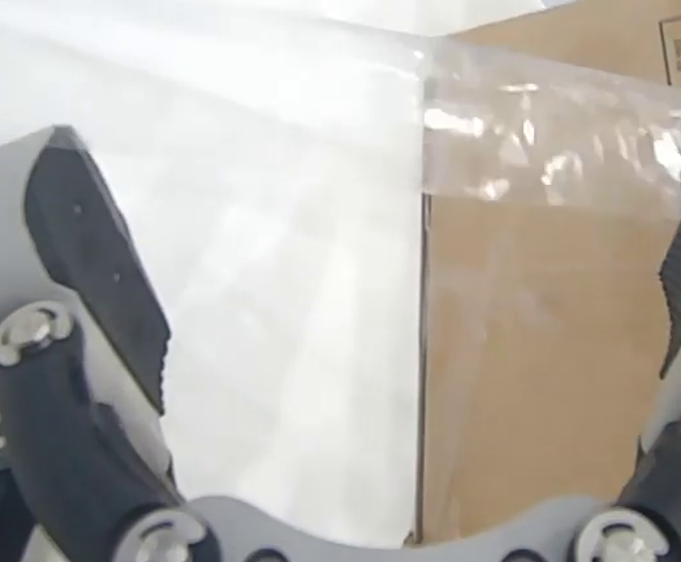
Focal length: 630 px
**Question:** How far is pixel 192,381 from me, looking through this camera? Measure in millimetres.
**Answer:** 166 millimetres.

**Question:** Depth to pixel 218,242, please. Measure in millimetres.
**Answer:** Roughly 173 millimetres.

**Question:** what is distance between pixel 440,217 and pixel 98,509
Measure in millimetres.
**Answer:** Straight line: 205 millimetres.

